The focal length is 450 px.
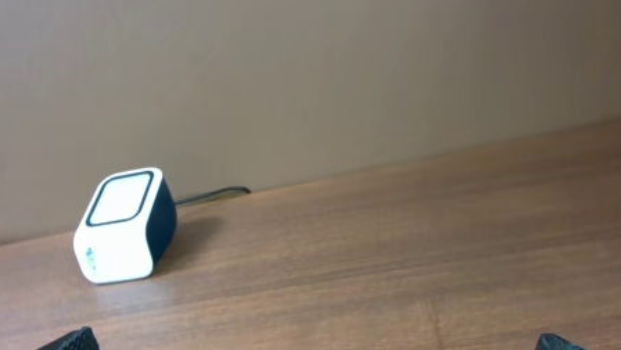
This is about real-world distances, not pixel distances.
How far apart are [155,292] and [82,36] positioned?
12.96 inches

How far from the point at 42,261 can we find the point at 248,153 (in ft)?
1.027

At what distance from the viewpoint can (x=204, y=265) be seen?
494 mm

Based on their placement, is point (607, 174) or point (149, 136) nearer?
point (607, 174)

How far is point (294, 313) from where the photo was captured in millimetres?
389

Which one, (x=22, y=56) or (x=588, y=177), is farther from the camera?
(x=22, y=56)

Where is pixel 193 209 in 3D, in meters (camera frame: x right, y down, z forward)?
(-0.166, 0.049, 0.641)

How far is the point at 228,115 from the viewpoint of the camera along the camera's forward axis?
0.602 m

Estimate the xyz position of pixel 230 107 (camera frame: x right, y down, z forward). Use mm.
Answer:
(-104, -88, 596)

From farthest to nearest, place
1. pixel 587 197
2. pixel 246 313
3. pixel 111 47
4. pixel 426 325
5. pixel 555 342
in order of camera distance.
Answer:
pixel 111 47, pixel 587 197, pixel 246 313, pixel 426 325, pixel 555 342

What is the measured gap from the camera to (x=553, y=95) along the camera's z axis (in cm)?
58.3

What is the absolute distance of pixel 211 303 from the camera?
1.411 ft

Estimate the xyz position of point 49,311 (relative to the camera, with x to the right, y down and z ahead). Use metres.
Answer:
(-0.283, 0.148, 0.483)

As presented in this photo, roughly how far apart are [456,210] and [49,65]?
0.529 meters

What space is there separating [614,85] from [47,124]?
750 millimetres

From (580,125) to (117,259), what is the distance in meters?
0.606

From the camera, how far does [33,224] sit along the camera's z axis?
0.676 metres

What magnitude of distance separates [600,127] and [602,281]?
0.321 meters

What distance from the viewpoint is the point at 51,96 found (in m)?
0.592

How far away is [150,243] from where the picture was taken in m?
0.493

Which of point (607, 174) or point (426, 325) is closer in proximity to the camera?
point (426, 325)

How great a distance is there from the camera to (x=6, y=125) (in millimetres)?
610

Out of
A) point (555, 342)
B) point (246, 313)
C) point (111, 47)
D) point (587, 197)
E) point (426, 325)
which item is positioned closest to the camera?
point (555, 342)
